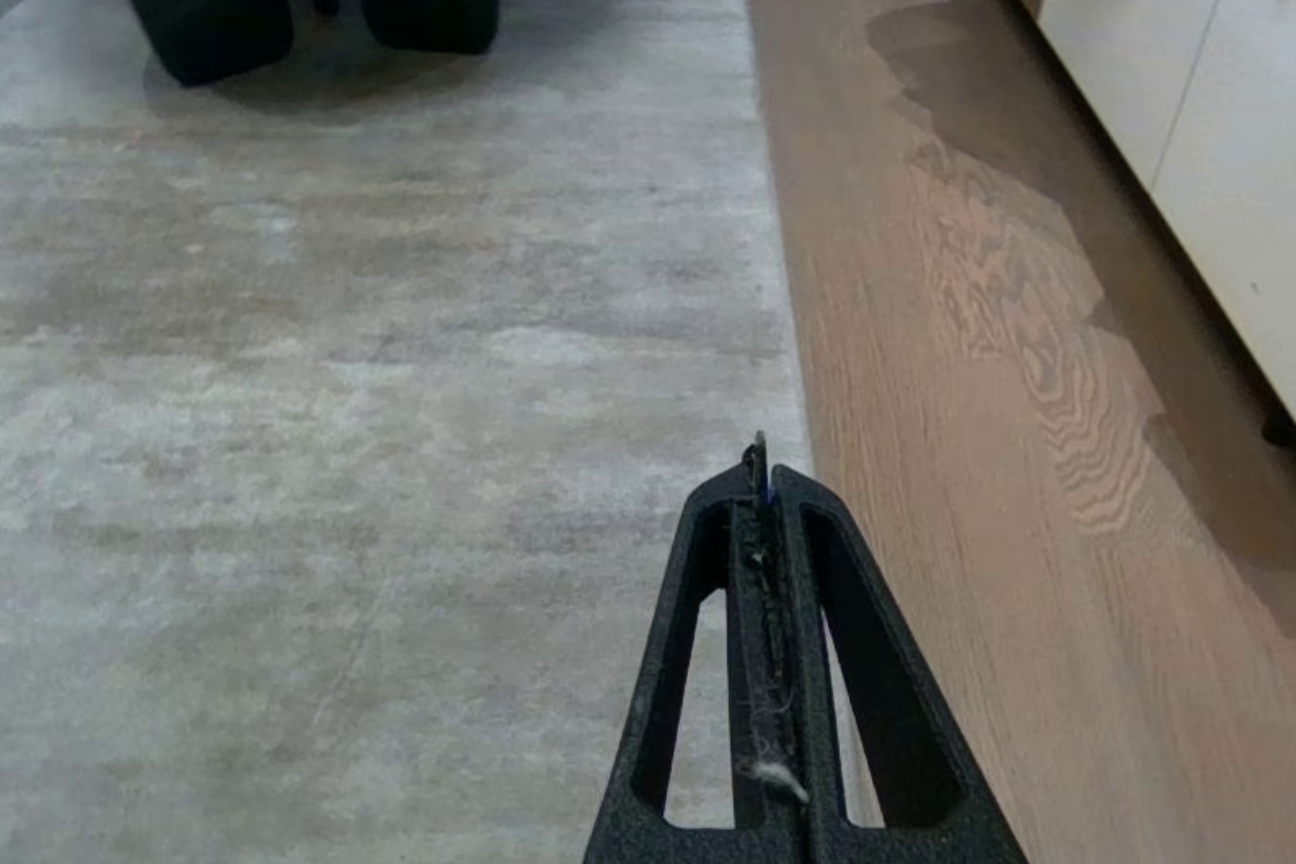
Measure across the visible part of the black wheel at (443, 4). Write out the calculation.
Real size ≈ 23.7 cm
Edge pixels: (364, 4), (498, 4)
Size in pixels = 498 − 364 = 134 px
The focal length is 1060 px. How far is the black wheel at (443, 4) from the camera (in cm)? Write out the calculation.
Distance from the camera = focal length × real size ÷ size in pixels = 1060 × 23.7 ÷ 134 = 187.5 cm
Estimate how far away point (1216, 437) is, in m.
1.19
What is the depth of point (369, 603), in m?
1.01
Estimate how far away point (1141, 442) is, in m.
1.18
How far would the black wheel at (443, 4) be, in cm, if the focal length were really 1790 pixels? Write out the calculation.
Distance from the camera = focal length × real size ÷ size in pixels = 1790 × 23.7 ÷ 134 = 316.6 cm
